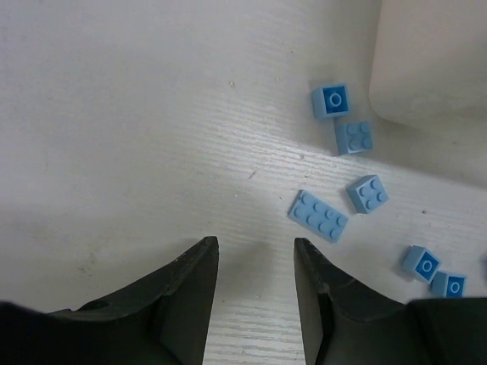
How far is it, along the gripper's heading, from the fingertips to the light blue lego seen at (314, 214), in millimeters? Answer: I'd say 27 millimeters.
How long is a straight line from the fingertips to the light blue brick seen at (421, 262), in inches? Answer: 4.0 inches from the fingertips.
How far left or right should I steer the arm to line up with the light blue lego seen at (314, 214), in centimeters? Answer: Maybe 2.8 centimeters to the right.
